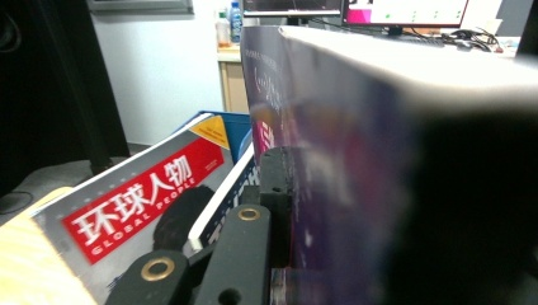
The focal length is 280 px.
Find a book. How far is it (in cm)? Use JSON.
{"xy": [109, 223], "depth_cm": 24.4}
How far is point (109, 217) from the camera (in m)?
0.244
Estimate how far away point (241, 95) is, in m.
1.565
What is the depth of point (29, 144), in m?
1.479
